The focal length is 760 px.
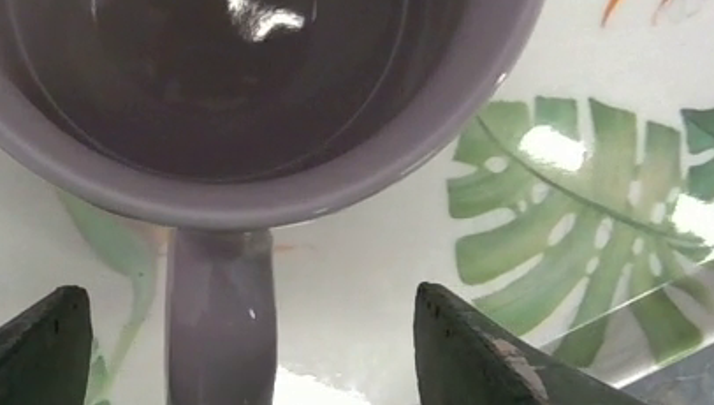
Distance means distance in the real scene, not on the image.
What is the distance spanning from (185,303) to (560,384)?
0.171 ft

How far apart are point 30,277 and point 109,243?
0.069 feet

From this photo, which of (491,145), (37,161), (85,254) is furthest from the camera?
(491,145)

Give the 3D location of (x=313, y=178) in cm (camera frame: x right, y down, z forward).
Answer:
(-0.6, -0.3, 10.5)

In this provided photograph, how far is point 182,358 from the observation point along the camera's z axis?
0.110 m

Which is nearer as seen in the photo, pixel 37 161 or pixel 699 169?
pixel 37 161

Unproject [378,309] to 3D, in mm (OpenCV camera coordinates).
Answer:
(5, 28, 199)

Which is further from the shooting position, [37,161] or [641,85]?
[641,85]

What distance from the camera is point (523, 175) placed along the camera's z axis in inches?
8.00

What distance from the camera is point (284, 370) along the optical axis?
0.195 meters

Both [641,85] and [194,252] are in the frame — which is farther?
[641,85]

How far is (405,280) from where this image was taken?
200 mm

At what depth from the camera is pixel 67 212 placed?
178 millimetres

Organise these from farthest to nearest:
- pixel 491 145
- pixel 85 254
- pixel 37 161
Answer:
pixel 491 145, pixel 85 254, pixel 37 161

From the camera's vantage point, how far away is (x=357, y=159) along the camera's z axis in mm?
107

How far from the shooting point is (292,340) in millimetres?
195

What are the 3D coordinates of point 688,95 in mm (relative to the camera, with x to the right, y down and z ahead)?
(86, -28, 212)

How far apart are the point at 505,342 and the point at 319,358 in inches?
3.67

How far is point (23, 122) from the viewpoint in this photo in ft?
0.312

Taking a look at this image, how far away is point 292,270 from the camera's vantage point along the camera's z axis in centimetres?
19.2

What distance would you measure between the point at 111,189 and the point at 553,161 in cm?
13.6

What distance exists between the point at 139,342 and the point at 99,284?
0.018 metres

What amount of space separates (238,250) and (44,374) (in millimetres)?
35
